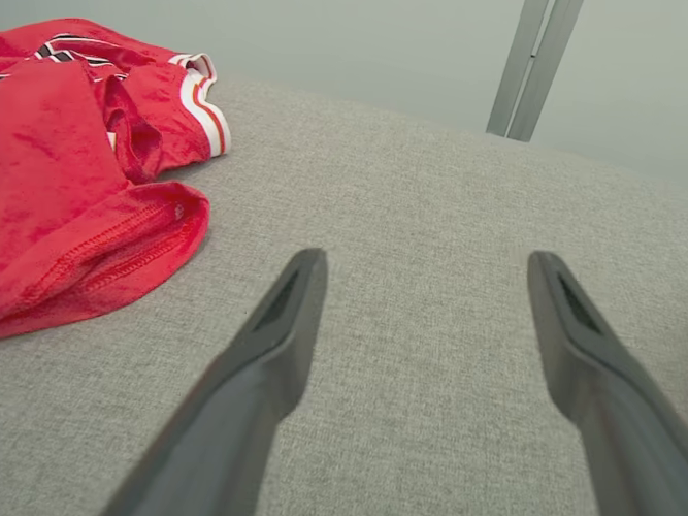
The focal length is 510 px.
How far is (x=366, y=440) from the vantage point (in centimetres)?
19.6

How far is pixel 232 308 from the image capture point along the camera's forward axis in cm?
23.7

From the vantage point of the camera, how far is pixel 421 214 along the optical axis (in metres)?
0.308

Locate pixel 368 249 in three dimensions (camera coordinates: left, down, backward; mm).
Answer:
(-14, -5, -277)

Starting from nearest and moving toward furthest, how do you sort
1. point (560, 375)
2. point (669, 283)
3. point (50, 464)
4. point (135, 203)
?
point (560, 375)
point (50, 464)
point (135, 203)
point (669, 283)

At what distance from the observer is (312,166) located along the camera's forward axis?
0.341m

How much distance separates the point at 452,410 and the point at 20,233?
19.1cm

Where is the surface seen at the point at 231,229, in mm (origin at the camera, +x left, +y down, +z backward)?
(59, -16, -278)

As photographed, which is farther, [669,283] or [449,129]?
[449,129]

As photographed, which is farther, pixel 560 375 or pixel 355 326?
pixel 355 326

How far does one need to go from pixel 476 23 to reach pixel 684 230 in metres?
0.473

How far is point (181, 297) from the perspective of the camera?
240 millimetres

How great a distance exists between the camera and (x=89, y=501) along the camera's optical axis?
17.7 centimetres

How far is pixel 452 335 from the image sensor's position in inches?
9.25

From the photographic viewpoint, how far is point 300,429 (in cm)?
19.7

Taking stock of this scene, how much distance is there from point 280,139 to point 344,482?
250 mm

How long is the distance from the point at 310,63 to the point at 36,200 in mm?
612

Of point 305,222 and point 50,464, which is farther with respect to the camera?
point 305,222

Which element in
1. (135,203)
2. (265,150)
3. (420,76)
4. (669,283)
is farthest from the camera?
(420,76)

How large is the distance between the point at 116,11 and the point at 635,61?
776 millimetres

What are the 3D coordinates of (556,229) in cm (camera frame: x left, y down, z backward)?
(-13.9, -1.9, -31.4)

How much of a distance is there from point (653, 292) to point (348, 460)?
0.205 meters

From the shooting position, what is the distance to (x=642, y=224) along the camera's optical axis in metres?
0.337
